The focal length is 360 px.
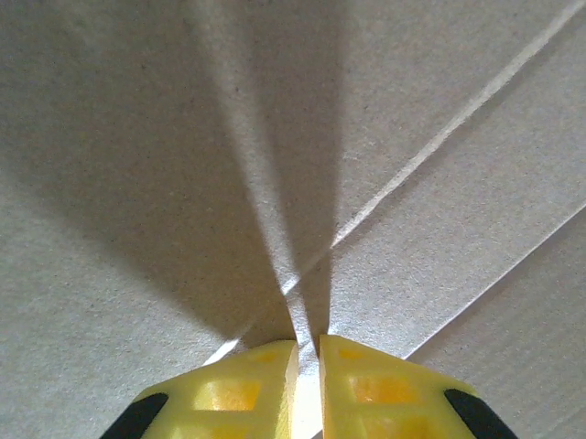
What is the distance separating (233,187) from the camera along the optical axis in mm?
65

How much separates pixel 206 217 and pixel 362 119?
33 millimetres

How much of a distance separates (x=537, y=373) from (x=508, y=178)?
9.7cm

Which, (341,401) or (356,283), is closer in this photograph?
(341,401)

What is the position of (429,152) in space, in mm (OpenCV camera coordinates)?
(27, -14, 72)

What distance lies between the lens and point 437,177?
7.6 cm

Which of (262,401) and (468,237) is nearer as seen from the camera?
(262,401)

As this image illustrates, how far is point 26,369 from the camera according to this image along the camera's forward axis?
72 mm

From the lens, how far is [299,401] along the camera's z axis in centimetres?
10.3

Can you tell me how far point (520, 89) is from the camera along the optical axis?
2.79 inches

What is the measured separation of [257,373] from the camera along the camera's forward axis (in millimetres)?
70

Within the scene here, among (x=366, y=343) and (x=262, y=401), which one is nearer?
(x=262, y=401)

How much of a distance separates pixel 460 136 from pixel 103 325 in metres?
0.082

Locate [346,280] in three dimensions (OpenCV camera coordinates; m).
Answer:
(0.011, 0.014, 0.084)

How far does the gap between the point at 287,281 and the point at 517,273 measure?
0.227 ft

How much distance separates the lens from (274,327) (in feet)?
0.280

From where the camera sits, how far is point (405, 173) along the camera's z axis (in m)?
0.073
